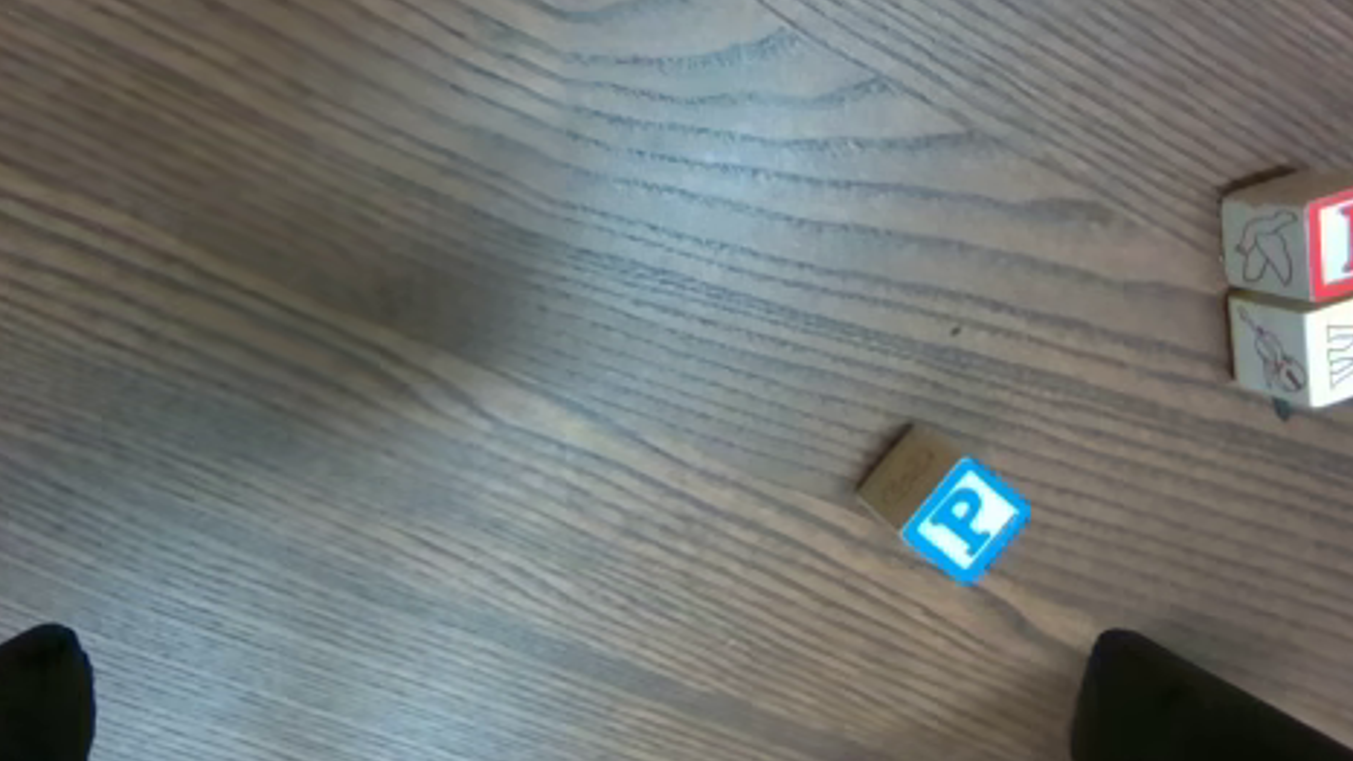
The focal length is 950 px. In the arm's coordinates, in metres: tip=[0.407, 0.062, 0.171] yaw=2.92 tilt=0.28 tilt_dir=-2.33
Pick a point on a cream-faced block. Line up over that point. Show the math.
Cream-faced block: at (1310, 350)
Going straight down, the gripper lands at: (475, 334)
Offset right in the image ≈ 0.242 m
Offset up in the image ≈ -0.003 m
Image right, in the arm's axes = (cos(yaw), sin(yaw)) = (cos(2.92), sin(2.92)) = (-0.976, 0.220)
Image up, in the arm's axes = (-sin(yaw), cos(yaw)) = (-0.220, -0.976)
Move = offset right × image right + offset up × image up = 0.242 × (-0.976, 0.220) + (-0.003) × (-0.220, -0.976) = (-0.236, 0.056) m
Target = tip + move = (0.407, 0.062) + (-0.236, 0.056) = (0.171, 0.118) m
Distance to move = √((-0.236)² + 0.056²) = 0.243 m
Lined up before moving (within 0.02 m)? 0.243 ≥ 0.02, so no
